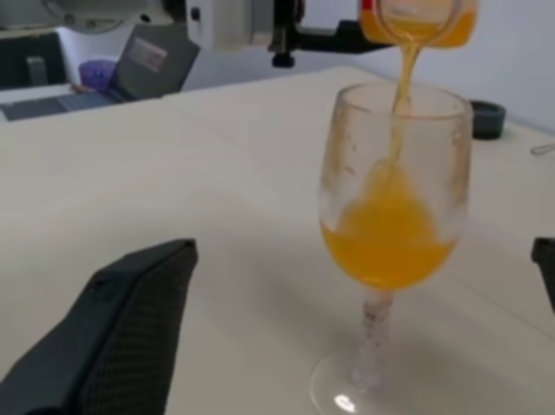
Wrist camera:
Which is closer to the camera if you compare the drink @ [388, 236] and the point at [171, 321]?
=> The closer one is the point at [171, 321].
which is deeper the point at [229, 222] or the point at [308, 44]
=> I think the point at [229, 222].
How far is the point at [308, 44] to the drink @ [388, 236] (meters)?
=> My estimate is 0.119 m.
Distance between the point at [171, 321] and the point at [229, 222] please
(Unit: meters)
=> 0.373 m
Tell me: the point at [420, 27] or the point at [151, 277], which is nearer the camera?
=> That would be the point at [151, 277].
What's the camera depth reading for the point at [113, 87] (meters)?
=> Maybe 1.280 m.
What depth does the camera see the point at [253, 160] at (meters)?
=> It's roughly 0.588 m from the lens.
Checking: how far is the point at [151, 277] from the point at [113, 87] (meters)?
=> Somewhere around 1.297 m.
